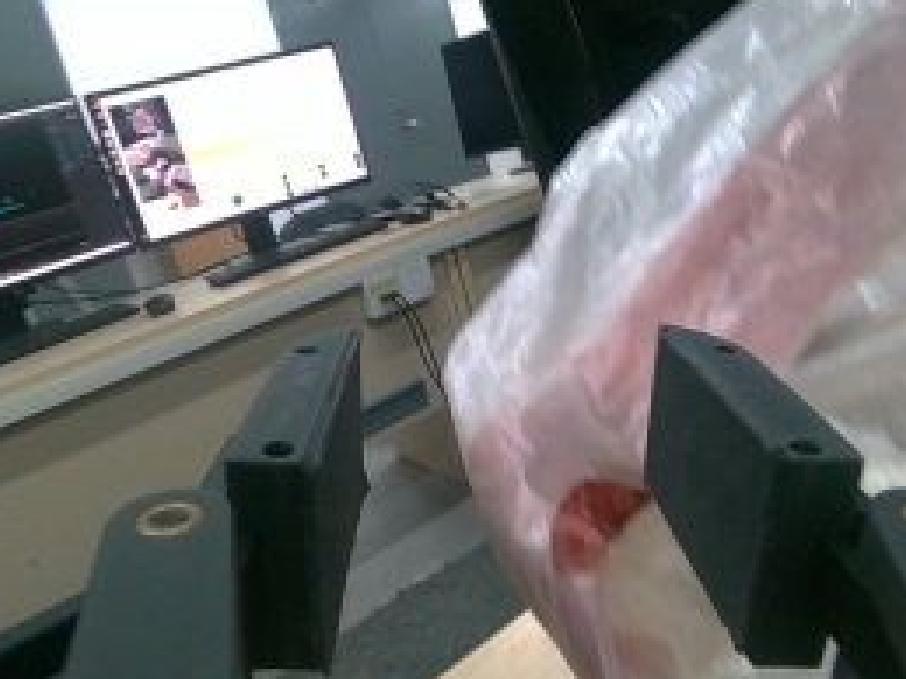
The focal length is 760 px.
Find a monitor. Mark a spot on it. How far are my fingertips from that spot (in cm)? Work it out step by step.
Where the fingertips would meet: at (497, 396), depth ≈ 11.4 cm
Monitor: at (232, 145), depth ≈ 177.7 cm
Forward = object depth - fingertip depth = 177.7 - 11.4 = 166.3 cm
Right of the fingertips ≈ -47.9 cm
Down from the fingertips ≈ -47.8 cm
Total distance = √(forward² + right² + down²) = √(166.3² + (-47.9)² + (-47.8)²) = 179.5 cm
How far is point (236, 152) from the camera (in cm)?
178.2
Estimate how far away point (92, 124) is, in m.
1.631
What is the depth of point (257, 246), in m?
1.900
